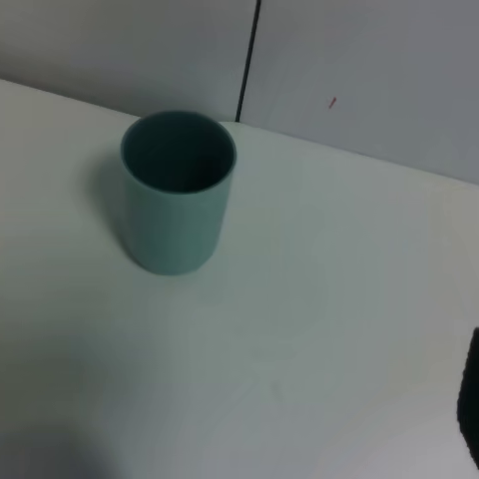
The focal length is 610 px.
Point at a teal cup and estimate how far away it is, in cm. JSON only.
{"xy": [178, 154], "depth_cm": 42.2}
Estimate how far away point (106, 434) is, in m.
0.354
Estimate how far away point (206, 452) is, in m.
0.354
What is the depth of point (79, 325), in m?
0.394
